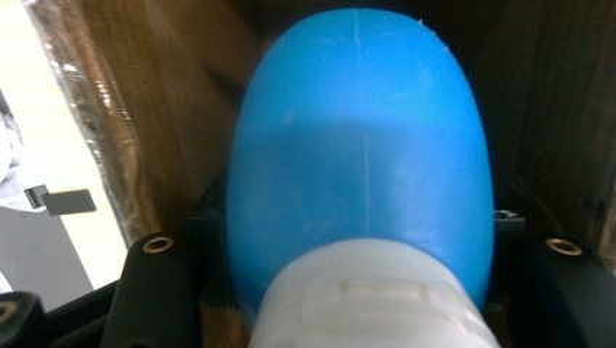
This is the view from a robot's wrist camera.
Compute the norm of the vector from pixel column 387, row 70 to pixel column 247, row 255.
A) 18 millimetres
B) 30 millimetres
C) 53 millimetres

C) 53 millimetres

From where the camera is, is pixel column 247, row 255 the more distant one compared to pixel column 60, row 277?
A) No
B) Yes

A) No

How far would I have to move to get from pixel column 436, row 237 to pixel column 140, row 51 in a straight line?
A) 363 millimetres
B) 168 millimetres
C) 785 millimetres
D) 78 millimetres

D) 78 millimetres

